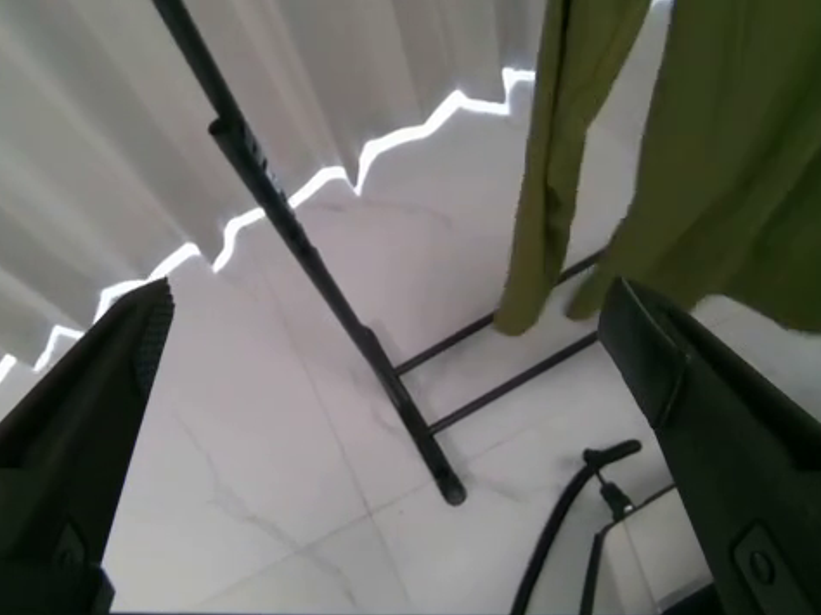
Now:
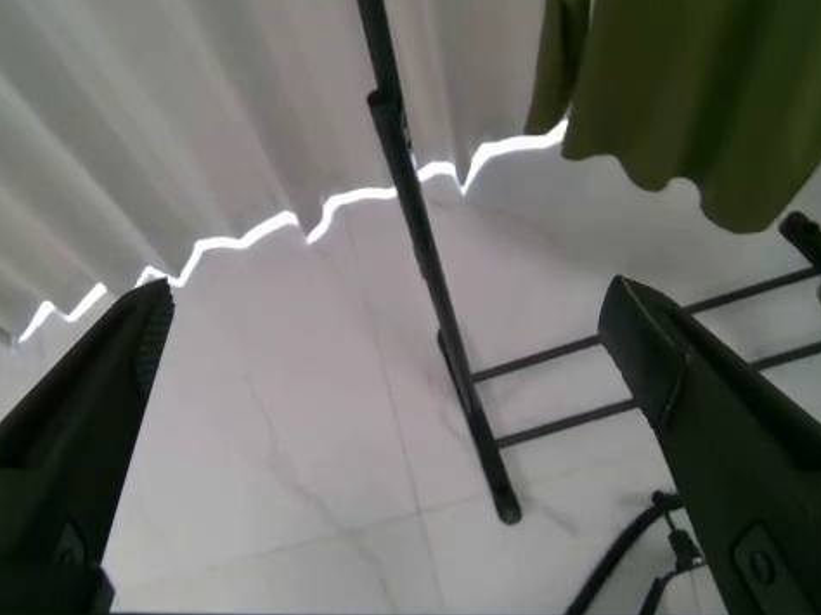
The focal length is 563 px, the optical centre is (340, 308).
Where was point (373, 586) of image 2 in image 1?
[339, 597]
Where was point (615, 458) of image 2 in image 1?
[541, 419]
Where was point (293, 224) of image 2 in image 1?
[197, 255]
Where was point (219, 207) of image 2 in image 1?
[117, 253]
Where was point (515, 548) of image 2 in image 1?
[465, 526]
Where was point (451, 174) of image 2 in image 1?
[342, 177]
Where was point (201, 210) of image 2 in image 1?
[99, 260]
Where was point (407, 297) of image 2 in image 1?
[321, 305]
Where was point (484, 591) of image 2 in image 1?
[444, 576]
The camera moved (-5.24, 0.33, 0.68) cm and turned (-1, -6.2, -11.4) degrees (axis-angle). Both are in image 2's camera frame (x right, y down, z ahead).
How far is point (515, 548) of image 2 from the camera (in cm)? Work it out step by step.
Same point in image 1: (465, 526)
Lens distortion: small
With the camera's turn undone = (465, 526) rotated by (1, 6.2, 11.4) degrees = (483, 547)
Parallax in x = 483 - 515 = -32 px
Pixels from centre = 483 - 340 = 143 px
Depth = (focal length · move right - pixels from centre · move ahead) / parallax = (563 · (-5.24) - 143 · 0.68) / (-32) = (-2950.12 - 97.24) / (-32) = -3047.36 / (-32) = 95.2 cm
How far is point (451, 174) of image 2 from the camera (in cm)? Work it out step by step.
Same point in image 1: (342, 177)
Lens distortion: small
With the camera's turn undone = (342, 177) rotated by (1, 6.2, 11.4) degrees = (430, 175)
Parallax in x = 430 - 451 = -21 px
Pixels from centre = 430 - 340 = 90 px
Depth = (focal length · move right - pixels from centre · move ahead) / parallax = (563 · (-5.24) - 90 · 0.68) / (-21) = (-2950.12 - 61.2) / (-21) = -3011.32 / (-21) = 143.4 cm
